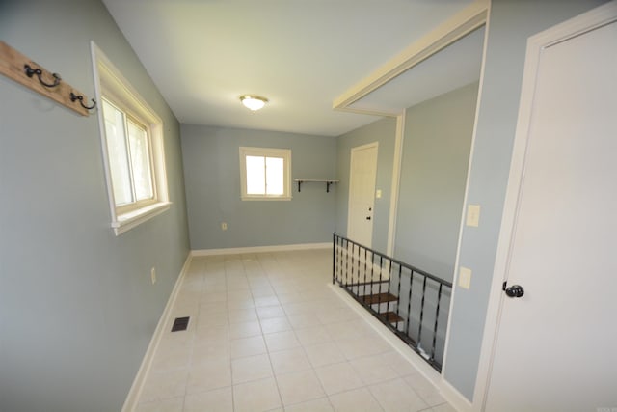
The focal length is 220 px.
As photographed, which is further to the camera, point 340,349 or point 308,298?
point 308,298

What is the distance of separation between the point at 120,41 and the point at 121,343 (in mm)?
1953

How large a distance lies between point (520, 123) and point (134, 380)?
2.72 meters

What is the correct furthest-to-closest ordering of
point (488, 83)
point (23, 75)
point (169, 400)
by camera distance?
point (169, 400) → point (488, 83) → point (23, 75)

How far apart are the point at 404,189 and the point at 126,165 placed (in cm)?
314

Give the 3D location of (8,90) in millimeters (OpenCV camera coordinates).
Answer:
(-915, -352, 661)

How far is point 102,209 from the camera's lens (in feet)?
3.83

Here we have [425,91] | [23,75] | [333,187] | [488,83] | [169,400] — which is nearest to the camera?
[23,75]

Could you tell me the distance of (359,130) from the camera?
4.04 meters

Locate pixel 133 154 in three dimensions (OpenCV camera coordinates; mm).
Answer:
(-1640, -479, 2033)

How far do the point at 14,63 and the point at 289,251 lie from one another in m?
4.28

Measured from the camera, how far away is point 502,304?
46.0 inches

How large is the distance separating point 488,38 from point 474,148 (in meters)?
0.57

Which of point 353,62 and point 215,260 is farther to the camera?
point 215,260

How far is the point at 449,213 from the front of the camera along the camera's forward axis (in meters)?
2.43

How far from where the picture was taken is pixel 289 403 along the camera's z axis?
1.42 m

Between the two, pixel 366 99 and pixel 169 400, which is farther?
pixel 366 99

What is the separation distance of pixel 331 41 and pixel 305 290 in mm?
2716

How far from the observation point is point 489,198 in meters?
1.20

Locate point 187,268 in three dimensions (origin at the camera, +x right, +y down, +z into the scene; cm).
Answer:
(-198, 103, 355)

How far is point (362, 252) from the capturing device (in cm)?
404

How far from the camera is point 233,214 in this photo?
14.3 ft

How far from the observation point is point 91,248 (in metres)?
1.04
